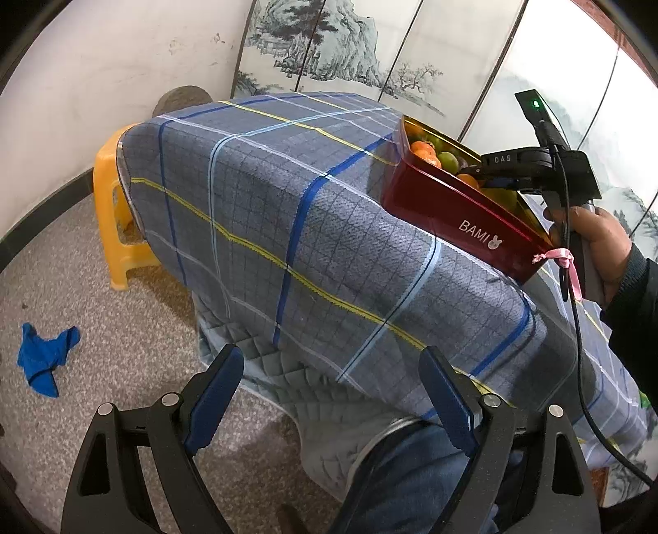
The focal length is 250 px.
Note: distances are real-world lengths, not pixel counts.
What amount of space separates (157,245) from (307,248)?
0.312 metres

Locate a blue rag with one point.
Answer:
(43,357)

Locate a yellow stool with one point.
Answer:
(114, 205)

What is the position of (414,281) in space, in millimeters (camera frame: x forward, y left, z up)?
(186, -65, -3)

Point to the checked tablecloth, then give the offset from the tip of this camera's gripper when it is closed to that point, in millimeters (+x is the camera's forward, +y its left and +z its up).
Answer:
[312, 229], offset (69, 14, 73)

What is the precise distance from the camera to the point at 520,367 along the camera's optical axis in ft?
0.593

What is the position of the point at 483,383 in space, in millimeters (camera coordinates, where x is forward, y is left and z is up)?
(204, -155, -107)

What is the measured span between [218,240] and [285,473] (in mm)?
609

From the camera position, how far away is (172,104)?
38.58 inches

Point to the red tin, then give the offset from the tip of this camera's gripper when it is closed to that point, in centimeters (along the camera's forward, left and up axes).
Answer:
(452, 205), offset (4.1, -9.5, 9.0)

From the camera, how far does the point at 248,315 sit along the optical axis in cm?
34.0

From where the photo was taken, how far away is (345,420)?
0.362 metres

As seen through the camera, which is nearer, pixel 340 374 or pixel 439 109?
pixel 340 374

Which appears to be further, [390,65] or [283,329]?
[390,65]

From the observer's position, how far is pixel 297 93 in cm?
43.8

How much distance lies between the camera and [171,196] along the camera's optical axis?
0.858ft

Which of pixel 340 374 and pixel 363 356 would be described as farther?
pixel 340 374

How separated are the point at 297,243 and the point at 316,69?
1.443 m

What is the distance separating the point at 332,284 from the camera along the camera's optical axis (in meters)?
0.222

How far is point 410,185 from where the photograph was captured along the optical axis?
17.1cm

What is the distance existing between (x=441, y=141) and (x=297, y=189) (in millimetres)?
285
